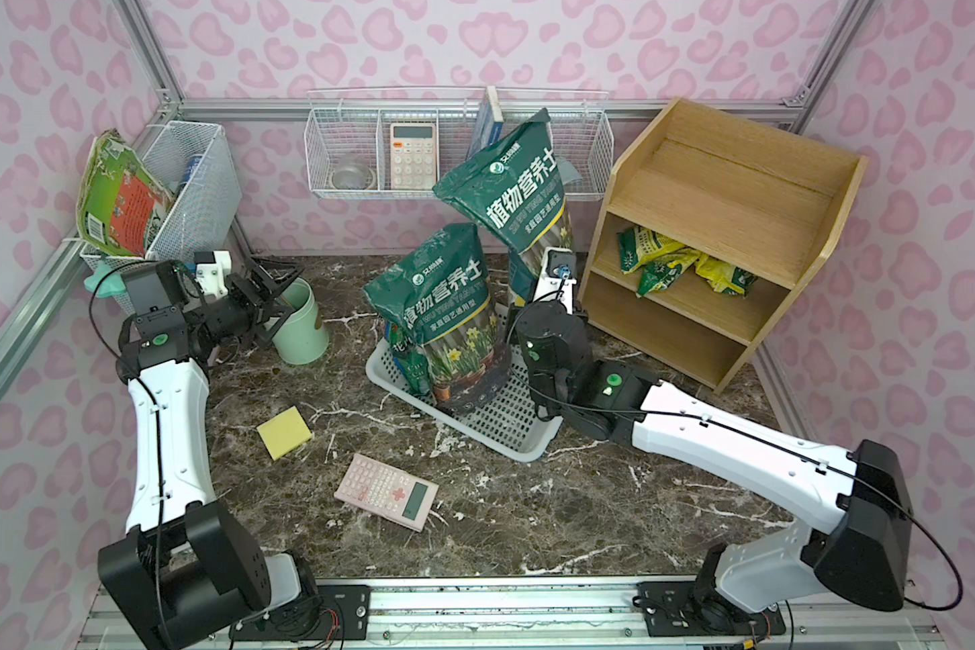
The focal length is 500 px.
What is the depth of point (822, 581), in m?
0.462
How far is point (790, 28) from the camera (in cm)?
88.1
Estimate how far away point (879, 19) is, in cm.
81.7
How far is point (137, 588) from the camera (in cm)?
38.8
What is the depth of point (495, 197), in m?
0.667
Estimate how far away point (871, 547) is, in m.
0.394
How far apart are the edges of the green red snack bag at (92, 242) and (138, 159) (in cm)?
16.3
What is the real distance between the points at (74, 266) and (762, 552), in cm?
93.7
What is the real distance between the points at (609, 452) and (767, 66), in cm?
77.1
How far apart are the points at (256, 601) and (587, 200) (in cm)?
82.7
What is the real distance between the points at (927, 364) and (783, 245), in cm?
26.9
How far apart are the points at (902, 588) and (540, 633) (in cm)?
47.8
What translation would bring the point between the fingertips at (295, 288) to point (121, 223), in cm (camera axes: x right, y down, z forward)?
-25.5, -9.7, -1.6
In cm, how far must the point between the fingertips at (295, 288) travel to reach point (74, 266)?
28.8
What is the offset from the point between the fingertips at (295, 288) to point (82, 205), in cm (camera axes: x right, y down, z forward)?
-25.0, -11.0, -9.9
